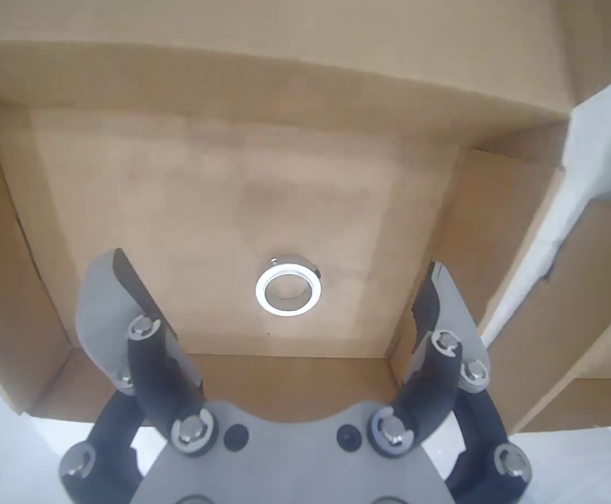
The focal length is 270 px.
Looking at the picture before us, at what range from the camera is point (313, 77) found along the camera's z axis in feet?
0.342

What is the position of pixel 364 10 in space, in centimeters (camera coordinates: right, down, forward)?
(2.2, -9.0, 9.7)

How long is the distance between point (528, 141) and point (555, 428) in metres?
0.292

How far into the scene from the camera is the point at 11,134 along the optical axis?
14.6 centimetres

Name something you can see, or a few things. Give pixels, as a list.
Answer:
- metal ring (289, 292)

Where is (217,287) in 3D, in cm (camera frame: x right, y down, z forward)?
(-7.0, 2.9, 21.1)

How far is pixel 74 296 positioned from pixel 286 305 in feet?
0.568

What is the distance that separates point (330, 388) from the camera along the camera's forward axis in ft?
0.769

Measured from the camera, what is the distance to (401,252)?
8.15 inches

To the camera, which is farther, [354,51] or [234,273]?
[234,273]

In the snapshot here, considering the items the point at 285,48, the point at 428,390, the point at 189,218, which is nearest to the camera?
the point at 428,390

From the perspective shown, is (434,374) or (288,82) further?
(288,82)

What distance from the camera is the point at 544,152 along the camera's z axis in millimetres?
122

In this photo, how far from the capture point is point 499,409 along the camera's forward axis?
247 millimetres

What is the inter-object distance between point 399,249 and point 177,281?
6.86 inches

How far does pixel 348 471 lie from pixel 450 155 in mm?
184

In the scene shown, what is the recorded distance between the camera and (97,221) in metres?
0.178

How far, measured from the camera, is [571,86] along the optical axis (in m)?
0.109
